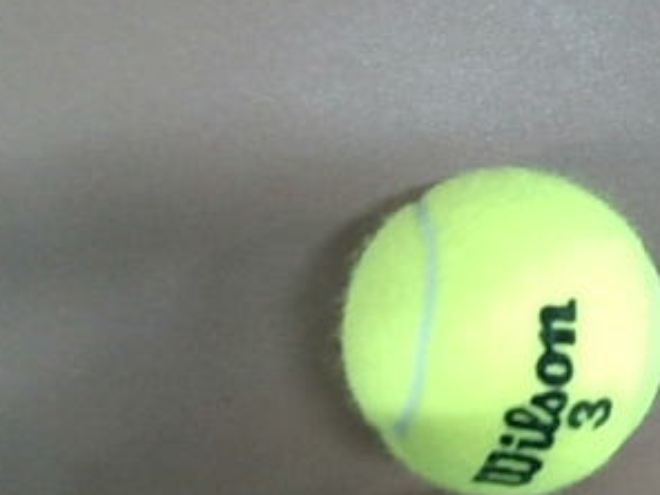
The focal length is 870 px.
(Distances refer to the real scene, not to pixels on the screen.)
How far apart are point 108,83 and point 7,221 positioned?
0.130 feet

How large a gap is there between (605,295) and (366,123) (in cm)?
7.7

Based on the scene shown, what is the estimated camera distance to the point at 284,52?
207 millimetres

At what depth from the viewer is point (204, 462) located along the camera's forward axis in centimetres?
21.8

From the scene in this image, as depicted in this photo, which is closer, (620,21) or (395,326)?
(395,326)

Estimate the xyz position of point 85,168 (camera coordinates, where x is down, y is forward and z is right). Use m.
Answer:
(-0.018, 0.211, -0.055)

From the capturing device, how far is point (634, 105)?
20.5 centimetres

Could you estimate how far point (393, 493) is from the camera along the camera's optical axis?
0.218 m

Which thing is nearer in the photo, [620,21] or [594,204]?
[594,204]

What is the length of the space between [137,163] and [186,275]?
0.028m

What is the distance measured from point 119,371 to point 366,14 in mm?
103

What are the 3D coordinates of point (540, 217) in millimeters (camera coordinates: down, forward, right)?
(-6, 161, 40)

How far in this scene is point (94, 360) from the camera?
0.216 m

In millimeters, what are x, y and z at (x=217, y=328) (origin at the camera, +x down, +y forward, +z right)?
(20, 214, -26)

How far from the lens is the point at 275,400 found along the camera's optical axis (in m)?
0.216

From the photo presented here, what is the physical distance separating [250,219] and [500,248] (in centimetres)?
7.4

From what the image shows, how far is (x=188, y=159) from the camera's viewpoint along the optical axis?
0.210 meters

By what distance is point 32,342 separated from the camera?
0.216m

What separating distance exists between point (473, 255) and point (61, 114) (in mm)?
107

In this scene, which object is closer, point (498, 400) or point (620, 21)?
point (498, 400)

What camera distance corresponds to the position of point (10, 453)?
219mm
